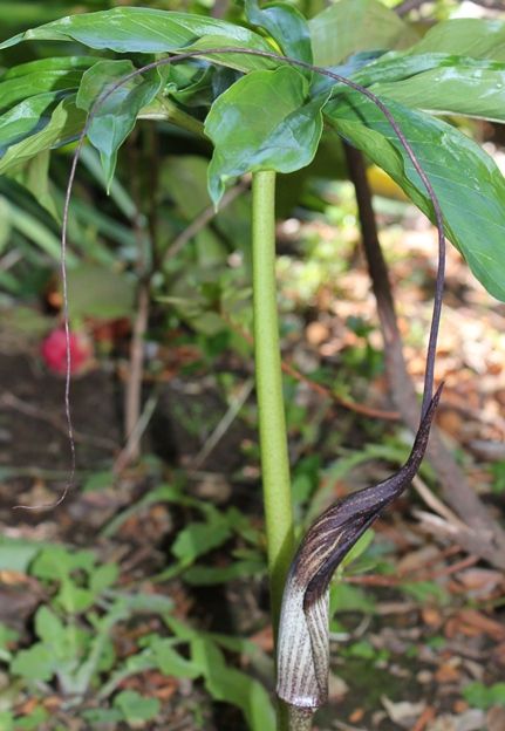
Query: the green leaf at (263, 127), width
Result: Approximately 5.0 cm.
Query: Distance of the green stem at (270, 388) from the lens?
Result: Approximately 69.9 cm.
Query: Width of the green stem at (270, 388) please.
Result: Approximately 1.0 cm.
